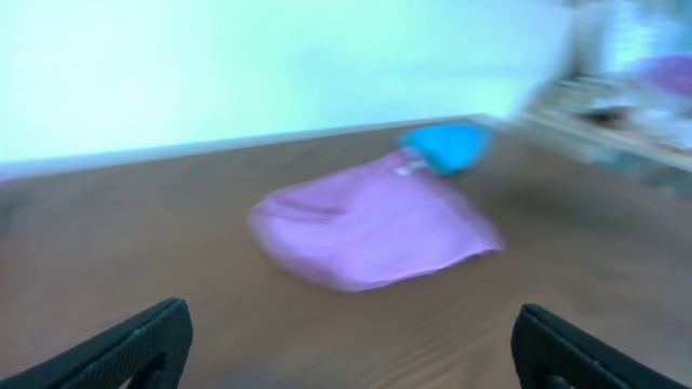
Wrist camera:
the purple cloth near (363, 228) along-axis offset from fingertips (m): 0.331
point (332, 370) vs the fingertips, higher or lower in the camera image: lower
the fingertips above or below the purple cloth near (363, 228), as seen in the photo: below
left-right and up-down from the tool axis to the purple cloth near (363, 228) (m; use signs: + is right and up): [+0.020, -0.175]
